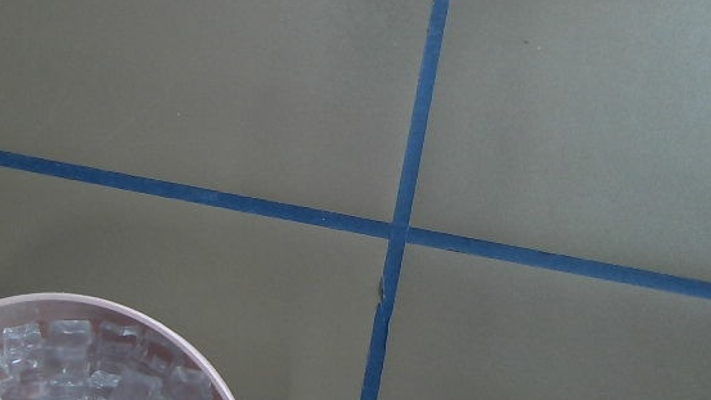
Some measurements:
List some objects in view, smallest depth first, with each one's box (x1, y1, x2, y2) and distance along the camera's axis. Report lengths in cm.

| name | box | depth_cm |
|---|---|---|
| clear plastic cube | [1, 323, 44, 372] | 31.8 |
| clear plastic cube | [132, 331, 184, 377] | 32.6 |
| clear plastic cube | [95, 322, 141, 374] | 32.8 |

